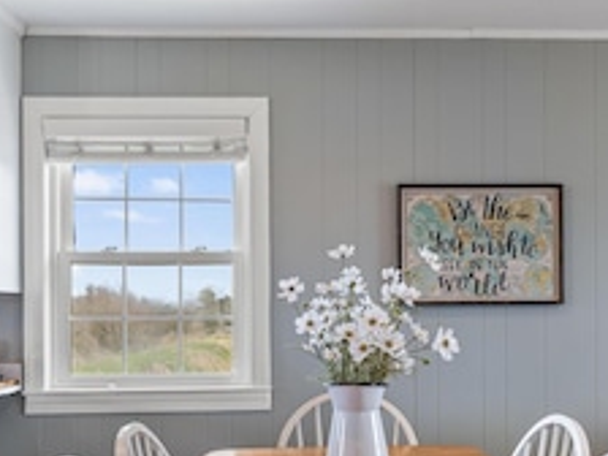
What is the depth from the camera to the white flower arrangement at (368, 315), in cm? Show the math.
Edges: (330, 249), (404, 375)
Real size parallel to the image plane ≈ 30.3 cm
Apparent size = √((404 - 330)² + (375 - 249)²) = 146 px
Focal length ≈ 800 px
Distance from the camera = focal length · real size / apparent size = 800 · 30.3 / 146 = 166.0 cm
